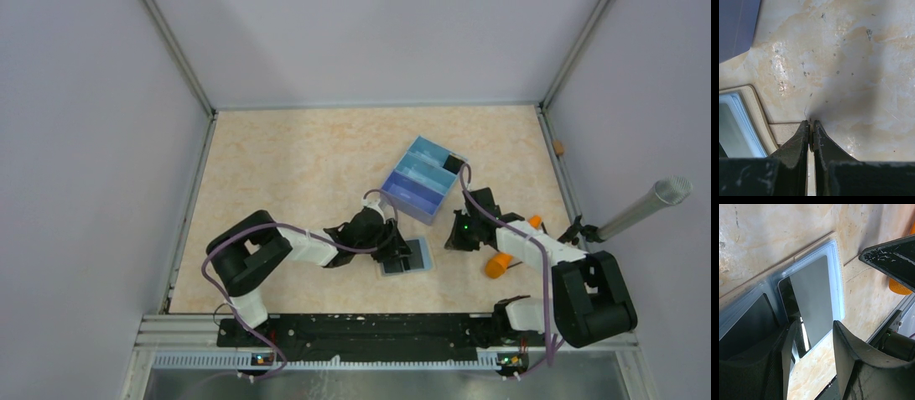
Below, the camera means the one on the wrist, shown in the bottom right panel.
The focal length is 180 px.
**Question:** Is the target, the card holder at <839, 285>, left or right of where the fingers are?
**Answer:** right

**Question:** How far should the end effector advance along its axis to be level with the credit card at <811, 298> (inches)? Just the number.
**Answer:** 1.2

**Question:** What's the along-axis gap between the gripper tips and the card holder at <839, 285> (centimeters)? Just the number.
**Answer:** 6.0

